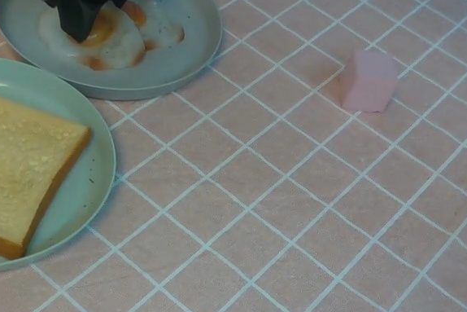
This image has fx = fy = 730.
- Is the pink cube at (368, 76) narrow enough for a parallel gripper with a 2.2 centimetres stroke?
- No
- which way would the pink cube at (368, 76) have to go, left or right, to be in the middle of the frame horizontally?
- Left
